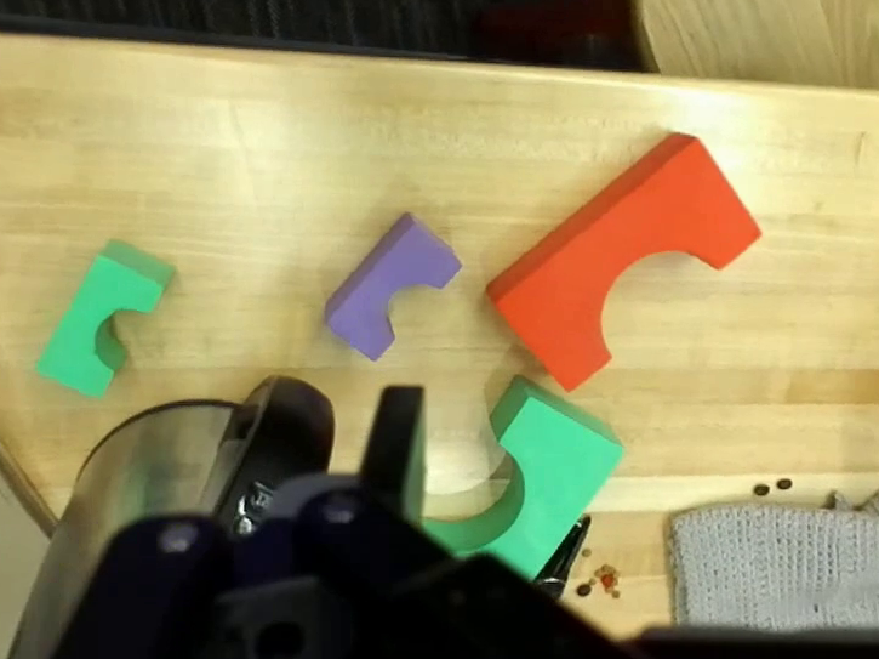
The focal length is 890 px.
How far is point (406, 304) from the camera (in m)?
0.546
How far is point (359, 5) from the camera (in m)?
1.418
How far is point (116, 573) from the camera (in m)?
0.098
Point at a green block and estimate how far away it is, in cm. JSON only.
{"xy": [125, 282], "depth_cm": 47.2}
